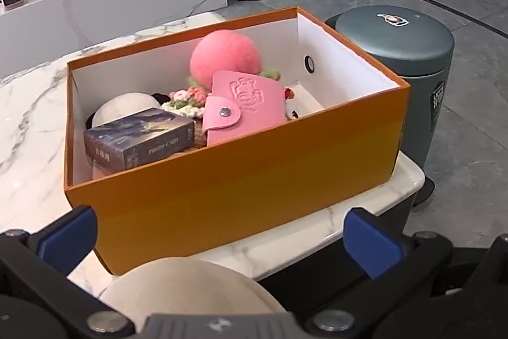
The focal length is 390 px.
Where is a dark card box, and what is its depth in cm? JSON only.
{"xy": [139, 138], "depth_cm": 32.2}
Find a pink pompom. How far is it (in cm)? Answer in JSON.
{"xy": [221, 60], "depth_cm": 41.5}
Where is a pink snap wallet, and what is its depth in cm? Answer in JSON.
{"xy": [247, 106], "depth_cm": 36.7}
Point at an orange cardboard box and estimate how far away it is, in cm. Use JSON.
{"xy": [244, 179], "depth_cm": 30.5}
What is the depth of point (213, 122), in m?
0.349
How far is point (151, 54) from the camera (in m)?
0.446
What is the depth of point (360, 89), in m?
0.397
